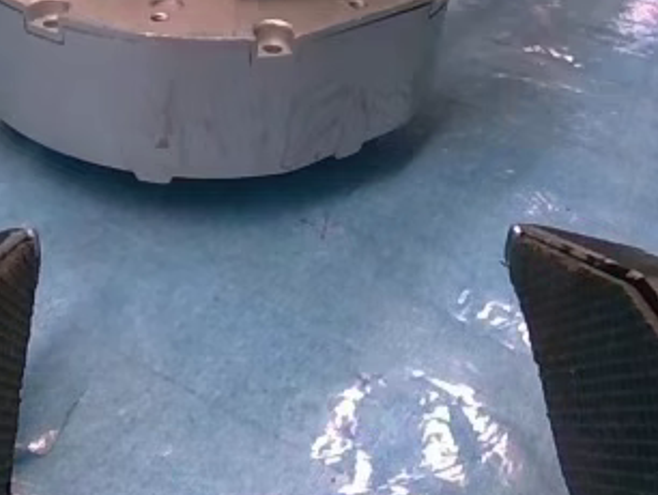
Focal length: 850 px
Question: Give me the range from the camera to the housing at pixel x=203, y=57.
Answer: Close to 11.8 cm.

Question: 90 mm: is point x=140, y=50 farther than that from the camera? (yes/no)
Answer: Yes

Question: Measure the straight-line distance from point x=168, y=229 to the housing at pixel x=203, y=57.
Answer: Just about 3.1 cm.

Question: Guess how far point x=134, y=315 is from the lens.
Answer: Point x=134, y=315 sits about 12.0 cm away.

